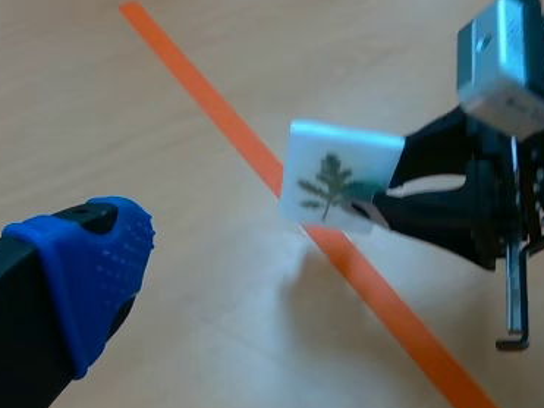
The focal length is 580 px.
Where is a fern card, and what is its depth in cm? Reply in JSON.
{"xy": [332, 157], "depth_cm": 30.4}
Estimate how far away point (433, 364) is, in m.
0.334
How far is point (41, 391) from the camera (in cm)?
9.1
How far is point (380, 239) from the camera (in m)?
0.387
